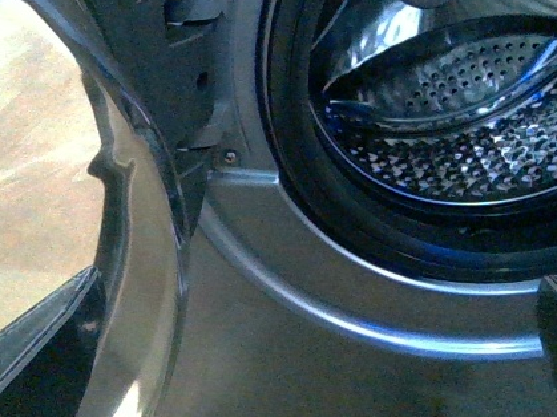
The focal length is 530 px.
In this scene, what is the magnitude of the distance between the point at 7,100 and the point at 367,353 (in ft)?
1.363

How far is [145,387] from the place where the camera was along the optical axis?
9.26 inches

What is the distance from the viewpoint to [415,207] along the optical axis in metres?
0.511

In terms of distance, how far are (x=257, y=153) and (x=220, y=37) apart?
0.305 ft

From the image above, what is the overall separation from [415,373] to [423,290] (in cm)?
10.5

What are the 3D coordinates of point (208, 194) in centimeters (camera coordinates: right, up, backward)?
(-5.5, 1.1, -41.0)

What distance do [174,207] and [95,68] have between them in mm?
64

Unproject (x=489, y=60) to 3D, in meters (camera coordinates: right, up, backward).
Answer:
(0.307, 0.216, -0.768)

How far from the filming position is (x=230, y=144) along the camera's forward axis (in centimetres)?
38.5

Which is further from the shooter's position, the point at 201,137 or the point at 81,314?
the point at 201,137

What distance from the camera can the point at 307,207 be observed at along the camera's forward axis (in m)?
0.432

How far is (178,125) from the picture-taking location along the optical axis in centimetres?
30.5

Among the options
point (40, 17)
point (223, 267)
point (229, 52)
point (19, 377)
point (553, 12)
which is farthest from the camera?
point (553, 12)

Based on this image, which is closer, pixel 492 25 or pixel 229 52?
pixel 229 52

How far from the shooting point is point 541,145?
2.005 feet

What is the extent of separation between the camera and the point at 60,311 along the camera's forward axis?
0.083 meters

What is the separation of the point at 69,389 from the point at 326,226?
36.7cm

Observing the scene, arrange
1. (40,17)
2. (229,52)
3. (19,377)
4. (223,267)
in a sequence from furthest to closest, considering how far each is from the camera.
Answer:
1. (223,267)
2. (229,52)
3. (40,17)
4. (19,377)

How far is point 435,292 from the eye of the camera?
47.5cm

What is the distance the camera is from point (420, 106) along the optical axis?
0.744 meters

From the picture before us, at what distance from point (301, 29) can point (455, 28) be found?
0.545 meters

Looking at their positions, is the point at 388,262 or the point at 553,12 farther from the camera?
the point at 553,12

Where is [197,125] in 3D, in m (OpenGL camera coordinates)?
(-0.050, 0.051, -0.324)
